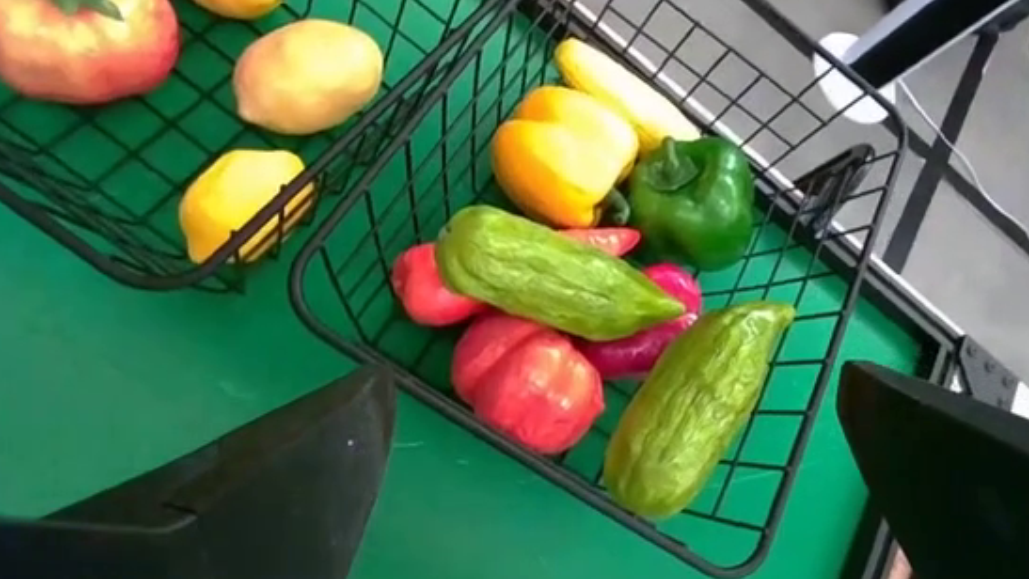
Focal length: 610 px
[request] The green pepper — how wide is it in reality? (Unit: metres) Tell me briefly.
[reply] 0.074 m wide.
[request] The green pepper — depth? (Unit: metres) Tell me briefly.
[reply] Looks like 0.349 m.
